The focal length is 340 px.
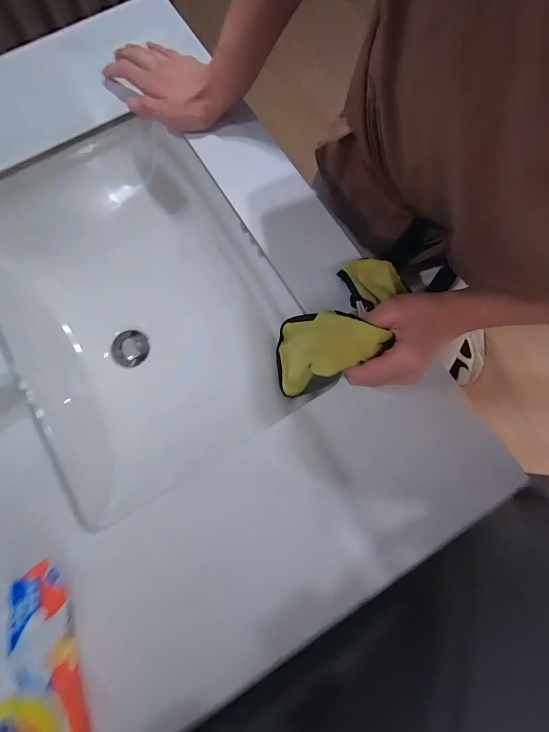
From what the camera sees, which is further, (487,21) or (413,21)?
(413,21)

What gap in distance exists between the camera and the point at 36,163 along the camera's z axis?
1.398 ft

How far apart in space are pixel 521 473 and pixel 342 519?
0.183m

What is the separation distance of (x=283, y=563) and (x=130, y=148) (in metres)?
0.544

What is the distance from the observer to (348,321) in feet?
0.972

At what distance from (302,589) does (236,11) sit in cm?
57.2

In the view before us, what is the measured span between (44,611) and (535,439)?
1.357m

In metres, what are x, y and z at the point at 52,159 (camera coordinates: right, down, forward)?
(-0.284, -0.264, 0.430)

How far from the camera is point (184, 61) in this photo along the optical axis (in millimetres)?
420

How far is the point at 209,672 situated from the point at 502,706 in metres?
0.281

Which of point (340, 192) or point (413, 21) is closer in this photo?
point (413, 21)

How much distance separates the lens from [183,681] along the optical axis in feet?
0.961

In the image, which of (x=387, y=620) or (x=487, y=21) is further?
(x=387, y=620)

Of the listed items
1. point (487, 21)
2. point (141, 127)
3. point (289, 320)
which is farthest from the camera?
point (141, 127)

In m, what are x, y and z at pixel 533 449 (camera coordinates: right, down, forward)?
(0.854, 0.274, 1.106)

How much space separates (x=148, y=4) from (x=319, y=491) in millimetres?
710

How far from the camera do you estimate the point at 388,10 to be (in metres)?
0.199

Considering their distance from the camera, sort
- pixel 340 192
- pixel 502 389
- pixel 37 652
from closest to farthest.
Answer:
pixel 37 652 < pixel 340 192 < pixel 502 389

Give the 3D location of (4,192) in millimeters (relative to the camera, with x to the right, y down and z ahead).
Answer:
(-340, -219, 424)

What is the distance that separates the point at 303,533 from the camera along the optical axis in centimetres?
34.6

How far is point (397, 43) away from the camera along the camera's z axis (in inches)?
8.32

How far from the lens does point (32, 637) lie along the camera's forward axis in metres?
0.264

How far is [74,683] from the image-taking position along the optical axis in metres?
0.277
